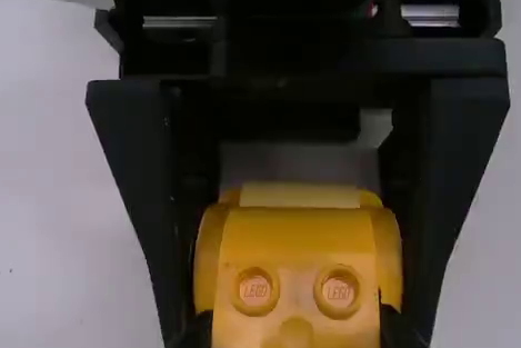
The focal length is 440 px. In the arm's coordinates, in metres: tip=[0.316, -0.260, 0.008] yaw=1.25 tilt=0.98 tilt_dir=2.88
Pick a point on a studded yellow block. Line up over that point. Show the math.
Studded yellow block: at (296, 336)
Spot straight below the gripper: (296, 330)
Error right in the picture ~ 0.001 m
Error up in the picture ~ -0.003 m
Picture right, in the arm's axes = (cos(yaw), sin(yaw)) = (cos(1.25), sin(1.25)) = (0.315, 0.949)
Picture up, in the arm's axes = (-sin(yaw), cos(yaw)) = (-0.949, 0.315)
Move = error right * picture right + error up * picture up = 0.001 * (0.315, 0.949) + (-0.003) * (-0.949, 0.315) = (0.003, 0.000) m
New position = tip + move = (0.316, -0.260) + (0.003, 0.000) = (0.319, -0.260) m
Distance to move = sqrt(0.003**2 + 0.000**2) = 0.003 m
Lined up before the move (within 0.02 m)? 0.003 < 0.02, so yes
